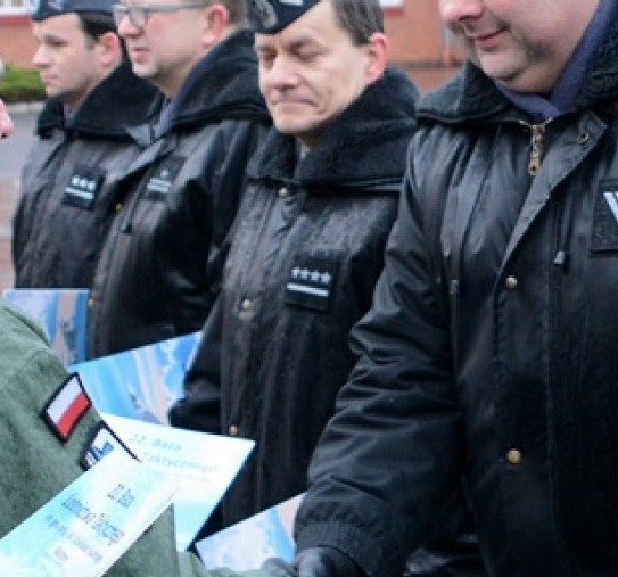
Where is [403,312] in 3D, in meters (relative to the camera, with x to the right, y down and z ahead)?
(0.19, 0.05, 3.28)

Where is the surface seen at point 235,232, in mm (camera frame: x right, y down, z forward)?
(-201, -151, 4480)

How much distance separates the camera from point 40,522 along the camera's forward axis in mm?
2009

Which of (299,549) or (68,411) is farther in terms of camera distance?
(299,549)

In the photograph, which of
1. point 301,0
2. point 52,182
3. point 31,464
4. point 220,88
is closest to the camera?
point 31,464

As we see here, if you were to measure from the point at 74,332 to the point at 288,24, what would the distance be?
163 centimetres

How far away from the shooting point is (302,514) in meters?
3.27

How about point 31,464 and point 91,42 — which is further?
point 91,42

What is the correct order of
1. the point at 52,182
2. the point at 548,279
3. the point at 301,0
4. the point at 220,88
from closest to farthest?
the point at 548,279
the point at 301,0
the point at 220,88
the point at 52,182

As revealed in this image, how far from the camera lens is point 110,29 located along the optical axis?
688 cm

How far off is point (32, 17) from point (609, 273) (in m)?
4.90

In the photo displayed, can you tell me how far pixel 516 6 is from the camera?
2.97 meters

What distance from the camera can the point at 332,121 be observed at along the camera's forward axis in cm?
427

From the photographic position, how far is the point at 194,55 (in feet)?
18.3

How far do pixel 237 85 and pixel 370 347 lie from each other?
2.11 m

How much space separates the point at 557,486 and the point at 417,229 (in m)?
0.64

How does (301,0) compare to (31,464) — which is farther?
(301,0)

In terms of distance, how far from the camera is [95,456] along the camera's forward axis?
2.18 metres

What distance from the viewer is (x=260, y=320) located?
416 cm

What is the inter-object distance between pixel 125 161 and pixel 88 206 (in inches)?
9.5

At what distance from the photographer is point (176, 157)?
5302 millimetres

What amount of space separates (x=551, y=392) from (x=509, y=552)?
1.08 ft

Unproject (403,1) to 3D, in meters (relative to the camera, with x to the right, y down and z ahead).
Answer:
(2.43, -7.37, 42.51)
